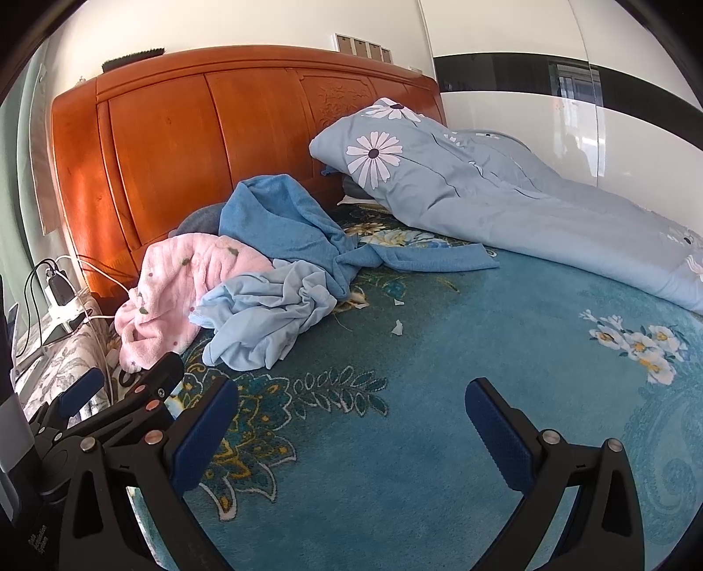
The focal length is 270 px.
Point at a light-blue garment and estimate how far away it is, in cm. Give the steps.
Pixel: (257, 314)
Edge pixels: (245, 273), (282, 359)
Span in pixels = √((282 - 245)² + (359 - 273)²) = 94 px
Physical span ≈ 11.2 cm
Depth = focal length · physical span / span in pixels = 270 · 11.2 / 94 = 32.2 cm
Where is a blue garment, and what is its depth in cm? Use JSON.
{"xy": [272, 215], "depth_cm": 44.6}
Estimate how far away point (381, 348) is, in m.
0.302
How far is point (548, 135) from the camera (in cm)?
103.6
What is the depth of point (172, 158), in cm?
44.1
